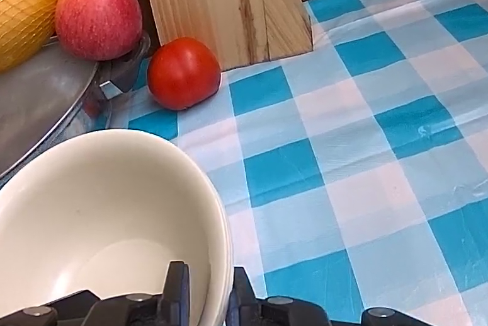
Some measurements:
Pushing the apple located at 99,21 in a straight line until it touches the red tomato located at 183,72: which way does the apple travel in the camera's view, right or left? right
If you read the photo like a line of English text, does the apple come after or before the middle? before
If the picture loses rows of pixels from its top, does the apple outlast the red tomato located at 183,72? no
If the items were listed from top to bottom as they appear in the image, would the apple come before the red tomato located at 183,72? yes
